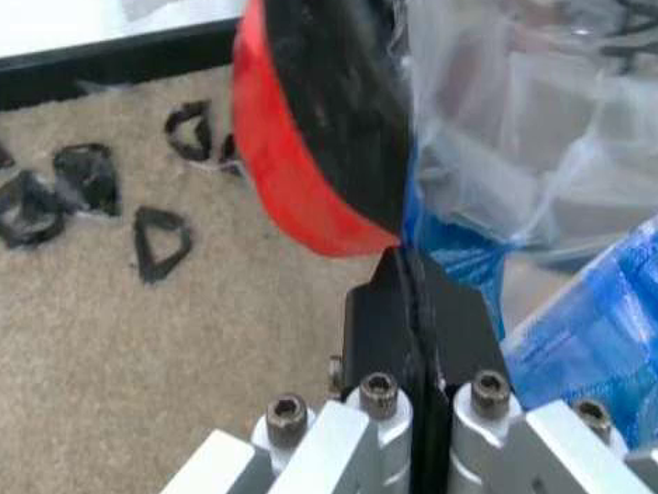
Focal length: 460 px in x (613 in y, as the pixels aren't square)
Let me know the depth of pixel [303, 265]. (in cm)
53.2 cm.
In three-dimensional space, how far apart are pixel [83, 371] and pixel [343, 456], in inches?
17.4 in.
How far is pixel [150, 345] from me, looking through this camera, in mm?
464 mm.
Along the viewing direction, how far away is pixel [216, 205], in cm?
53.2 cm.
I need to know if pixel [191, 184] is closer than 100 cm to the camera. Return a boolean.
True
